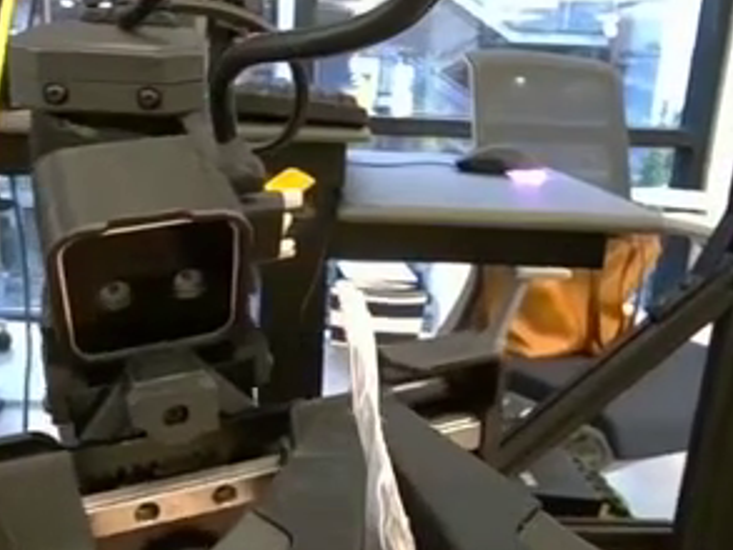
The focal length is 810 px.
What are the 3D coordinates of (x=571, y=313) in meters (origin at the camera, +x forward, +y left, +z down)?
(1.611, -0.388, 0.076)

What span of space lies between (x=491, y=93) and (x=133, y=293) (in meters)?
1.604

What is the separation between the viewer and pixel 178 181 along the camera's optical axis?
0.202m

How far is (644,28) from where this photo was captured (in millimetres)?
3282

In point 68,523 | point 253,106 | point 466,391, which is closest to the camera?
point 68,523

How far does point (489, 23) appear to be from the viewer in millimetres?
3205

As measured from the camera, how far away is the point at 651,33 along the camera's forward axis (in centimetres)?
328.6

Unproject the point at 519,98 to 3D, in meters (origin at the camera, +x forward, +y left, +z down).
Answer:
(1.746, -0.310, -0.366)

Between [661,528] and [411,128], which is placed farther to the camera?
[411,128]

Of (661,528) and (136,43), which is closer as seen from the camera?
(136,43)

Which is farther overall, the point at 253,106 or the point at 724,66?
the point at 724,66

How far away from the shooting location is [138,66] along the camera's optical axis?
0.779ft

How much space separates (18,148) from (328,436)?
78.3 cm

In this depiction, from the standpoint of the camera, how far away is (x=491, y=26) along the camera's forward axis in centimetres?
320.9

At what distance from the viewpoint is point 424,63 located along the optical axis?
10.489ft

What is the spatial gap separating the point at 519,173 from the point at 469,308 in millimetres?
462

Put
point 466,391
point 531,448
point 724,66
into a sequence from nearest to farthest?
1. point 466,391
2. point 531,448
3. point 724,66

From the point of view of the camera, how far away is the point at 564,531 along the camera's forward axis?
0.070 meters

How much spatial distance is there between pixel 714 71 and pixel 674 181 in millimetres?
438

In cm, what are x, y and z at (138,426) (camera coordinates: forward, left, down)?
(20.1, 5.9, 3.9)

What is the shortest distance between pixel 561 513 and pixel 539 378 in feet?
2.835

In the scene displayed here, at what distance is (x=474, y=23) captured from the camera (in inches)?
125.86

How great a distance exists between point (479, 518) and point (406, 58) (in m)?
3.229
